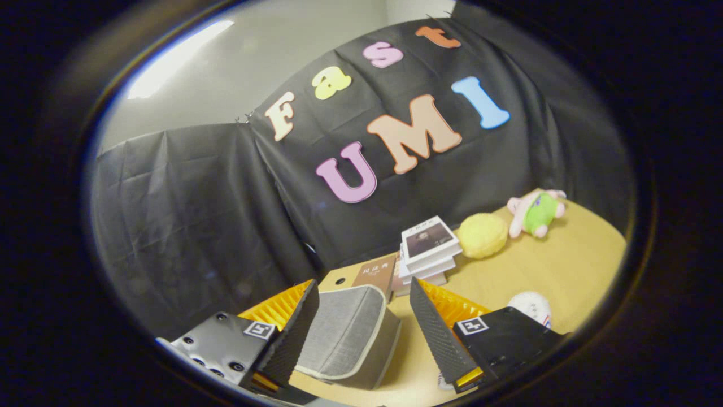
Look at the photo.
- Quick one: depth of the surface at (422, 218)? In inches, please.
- 36.7 in.
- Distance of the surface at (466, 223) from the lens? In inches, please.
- 22.1 in.
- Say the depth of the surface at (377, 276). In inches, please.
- 25.0 in.
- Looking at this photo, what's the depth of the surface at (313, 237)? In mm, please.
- 1125 mm.
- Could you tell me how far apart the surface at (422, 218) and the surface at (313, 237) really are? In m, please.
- 0.668 m.
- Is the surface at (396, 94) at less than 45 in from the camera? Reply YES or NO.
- YES.
